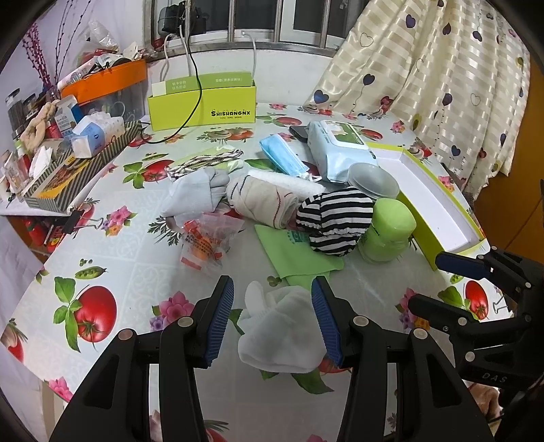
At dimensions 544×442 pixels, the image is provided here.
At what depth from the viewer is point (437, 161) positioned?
378mm

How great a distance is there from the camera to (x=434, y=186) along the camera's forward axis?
0.325 metres

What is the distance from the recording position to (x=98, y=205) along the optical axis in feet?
0.830

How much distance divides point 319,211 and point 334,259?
0.179 feet

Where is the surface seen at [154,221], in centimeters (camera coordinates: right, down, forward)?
(-14.9, -0.9, 24.0)

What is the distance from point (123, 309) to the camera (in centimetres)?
16.1

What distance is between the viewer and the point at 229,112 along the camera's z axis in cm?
44.3

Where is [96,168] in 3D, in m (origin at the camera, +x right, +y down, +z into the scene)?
(-0.364, -0.126, 0.312)

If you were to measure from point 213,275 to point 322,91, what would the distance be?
24.43 inches

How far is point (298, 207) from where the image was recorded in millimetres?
235

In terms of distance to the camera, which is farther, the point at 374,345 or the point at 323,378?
the point at 323,378

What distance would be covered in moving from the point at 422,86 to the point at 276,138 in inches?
26.13

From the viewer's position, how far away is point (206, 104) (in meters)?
0.417

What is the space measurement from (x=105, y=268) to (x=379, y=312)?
0.308 m

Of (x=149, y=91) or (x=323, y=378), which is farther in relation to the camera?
(x=149, y=91)

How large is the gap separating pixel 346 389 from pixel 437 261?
14.3 centimetres

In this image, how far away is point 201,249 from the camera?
187 mm

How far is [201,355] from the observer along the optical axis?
63 millimetres

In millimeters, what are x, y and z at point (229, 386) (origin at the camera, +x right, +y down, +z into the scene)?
(-33, 126, 130)

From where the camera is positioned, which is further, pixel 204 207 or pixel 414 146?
pixel 414 146

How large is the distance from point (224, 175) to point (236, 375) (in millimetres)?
221

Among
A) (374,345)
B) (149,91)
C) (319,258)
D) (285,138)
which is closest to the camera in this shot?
(374,345)

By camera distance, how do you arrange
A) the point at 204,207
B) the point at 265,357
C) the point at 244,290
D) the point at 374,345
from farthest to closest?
the point at 204,207
the point at 244,290
the point at 265,357
the point at 374,345
